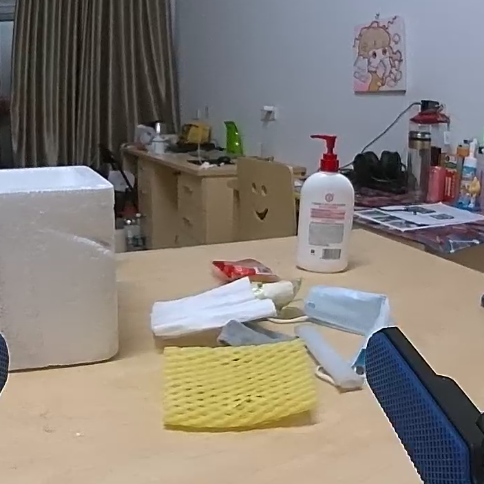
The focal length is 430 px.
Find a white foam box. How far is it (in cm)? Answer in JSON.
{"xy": [12, 264], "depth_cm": 31.5}
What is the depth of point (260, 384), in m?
0.288
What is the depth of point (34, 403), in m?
0.293
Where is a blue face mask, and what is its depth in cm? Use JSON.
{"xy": [348, 308], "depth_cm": 40.9}
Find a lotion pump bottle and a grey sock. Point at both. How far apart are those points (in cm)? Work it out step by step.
Lotion pump bottle: at (324, 209), depth: about 57.2 cm
Grey sock: at (246, 334), depth: about 35.8 cm
Difference across the image: about 17.7 cm
Depth difference = 57.2 - 35.8 = 21.4 cm
Distance = sqrt(difference across the image^2 + depth difference^2) = sqrt(17.7^2 + 21.4^2) = 27.8 cm
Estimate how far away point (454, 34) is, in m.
1.127
